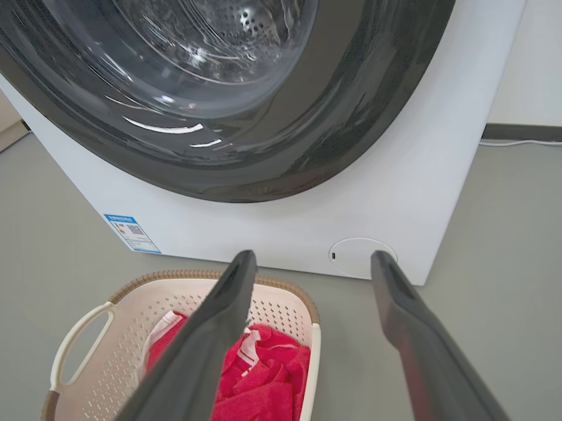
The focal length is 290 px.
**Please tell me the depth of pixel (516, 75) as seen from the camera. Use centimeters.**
77.0

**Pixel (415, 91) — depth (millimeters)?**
283

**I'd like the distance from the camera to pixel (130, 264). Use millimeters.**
698

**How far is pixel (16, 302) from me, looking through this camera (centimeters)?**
67.1

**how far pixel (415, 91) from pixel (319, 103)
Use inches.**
3.8

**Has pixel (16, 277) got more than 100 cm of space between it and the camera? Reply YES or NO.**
NO

